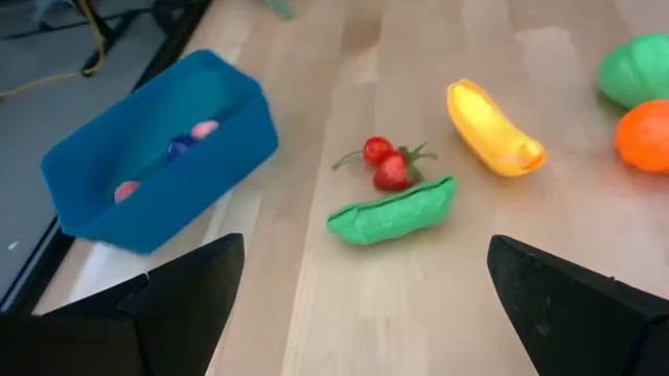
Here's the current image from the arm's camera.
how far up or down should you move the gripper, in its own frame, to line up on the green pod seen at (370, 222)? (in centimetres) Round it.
Down 4 centimetres

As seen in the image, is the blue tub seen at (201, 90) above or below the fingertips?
Above

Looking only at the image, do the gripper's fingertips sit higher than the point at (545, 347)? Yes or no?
Yes

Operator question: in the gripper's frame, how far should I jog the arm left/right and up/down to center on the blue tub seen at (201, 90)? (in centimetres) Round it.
Left 16 centimetres and up 3 centimetres

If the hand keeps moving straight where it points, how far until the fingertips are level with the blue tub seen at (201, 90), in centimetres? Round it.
28 centimetres

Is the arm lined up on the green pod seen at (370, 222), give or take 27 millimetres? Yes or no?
No

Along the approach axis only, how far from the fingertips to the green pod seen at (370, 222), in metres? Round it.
0.11 metres

